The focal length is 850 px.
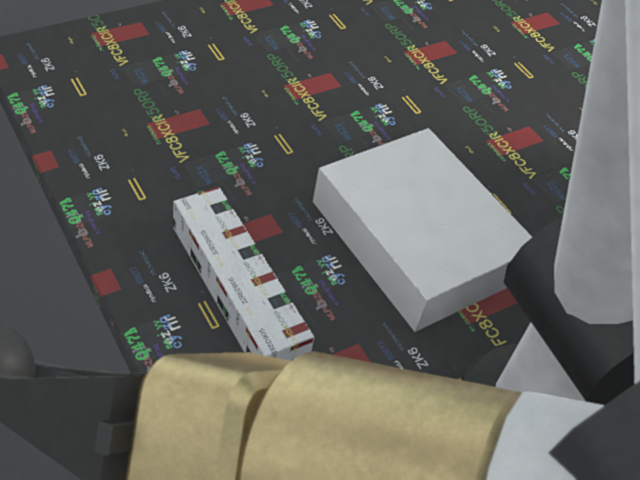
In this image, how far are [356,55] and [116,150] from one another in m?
0.31

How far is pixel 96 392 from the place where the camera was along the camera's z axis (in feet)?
0.89

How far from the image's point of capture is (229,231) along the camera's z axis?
0.74m

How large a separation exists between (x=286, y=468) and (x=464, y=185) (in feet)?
1.94

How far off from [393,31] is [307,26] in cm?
10.4

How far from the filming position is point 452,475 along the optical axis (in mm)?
221

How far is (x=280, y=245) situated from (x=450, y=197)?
0.531 ft

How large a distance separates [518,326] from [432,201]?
135mm

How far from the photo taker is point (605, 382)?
53.3 cm

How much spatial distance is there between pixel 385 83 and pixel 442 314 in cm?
32.0

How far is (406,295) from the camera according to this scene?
0.74 metres

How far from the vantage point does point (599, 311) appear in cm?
51.6

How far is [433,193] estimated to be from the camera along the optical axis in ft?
2.59

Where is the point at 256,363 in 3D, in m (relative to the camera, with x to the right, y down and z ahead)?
(-0.021, 0.041, 0.284)

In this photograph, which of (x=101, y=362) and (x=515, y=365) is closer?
(x=515, y=365)

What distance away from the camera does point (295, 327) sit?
68.7 cm

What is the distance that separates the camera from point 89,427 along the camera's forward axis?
270 mm

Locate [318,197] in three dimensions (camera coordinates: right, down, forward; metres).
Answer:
(-0.001, -0.040, 0.816)

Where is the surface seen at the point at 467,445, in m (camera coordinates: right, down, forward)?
(0.038, 0.054, 0.224)
